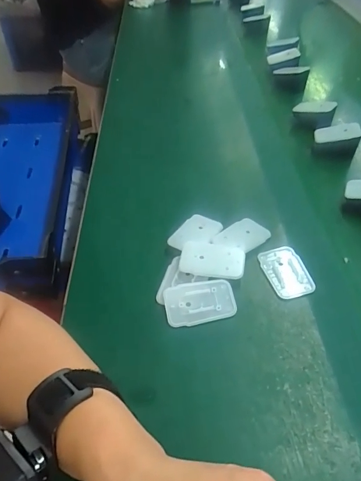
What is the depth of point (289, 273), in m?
0.415
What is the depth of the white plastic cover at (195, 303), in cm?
38.1
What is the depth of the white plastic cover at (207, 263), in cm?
41.7
